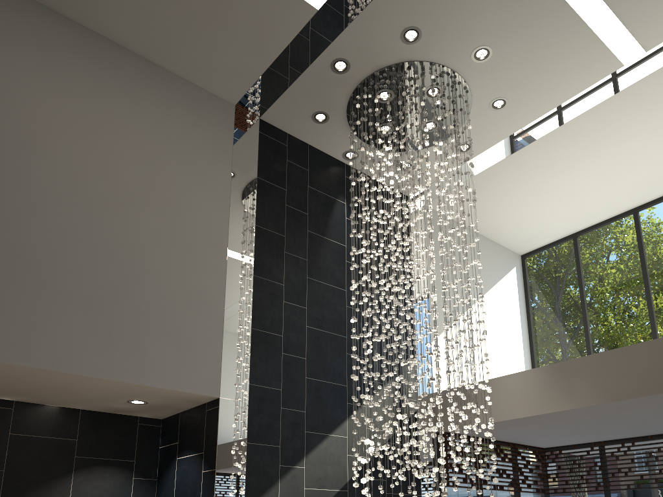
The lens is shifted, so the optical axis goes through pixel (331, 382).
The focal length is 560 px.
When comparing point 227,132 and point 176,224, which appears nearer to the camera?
point 176,224

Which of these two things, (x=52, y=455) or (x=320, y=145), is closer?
(x=52, y=455)

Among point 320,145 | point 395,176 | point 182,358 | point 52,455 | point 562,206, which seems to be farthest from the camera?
point 562,206

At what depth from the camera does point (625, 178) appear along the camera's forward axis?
23.1ft

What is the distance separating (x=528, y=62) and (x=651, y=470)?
4.91 m

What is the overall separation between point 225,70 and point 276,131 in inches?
35.3

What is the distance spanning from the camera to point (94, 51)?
4.93m

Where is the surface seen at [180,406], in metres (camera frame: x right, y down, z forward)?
(-1.45, 0.23, 5.36)

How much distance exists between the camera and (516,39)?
16.6 ft

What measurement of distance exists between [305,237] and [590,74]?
3210 mm

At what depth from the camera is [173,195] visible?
5.14m

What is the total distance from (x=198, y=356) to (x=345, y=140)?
3178 mm

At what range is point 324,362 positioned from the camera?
5.89 metres

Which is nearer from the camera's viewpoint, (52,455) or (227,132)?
(52,455)

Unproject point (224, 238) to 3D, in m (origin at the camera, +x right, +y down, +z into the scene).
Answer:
(-1.04, -1.40, 5.40)

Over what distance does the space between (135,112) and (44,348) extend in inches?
94.5

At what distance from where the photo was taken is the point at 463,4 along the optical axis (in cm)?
471

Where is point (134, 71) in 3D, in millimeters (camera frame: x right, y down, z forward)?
(-1811, -2869, 5146)

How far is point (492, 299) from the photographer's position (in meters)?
8.21

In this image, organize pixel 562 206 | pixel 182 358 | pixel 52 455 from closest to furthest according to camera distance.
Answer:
pixel 182 358, pixel 52 455, pixel 562 206

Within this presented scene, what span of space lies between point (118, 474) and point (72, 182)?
2.76 m

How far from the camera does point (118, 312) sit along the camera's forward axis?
4.59 metres

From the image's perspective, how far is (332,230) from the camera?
6.37 m
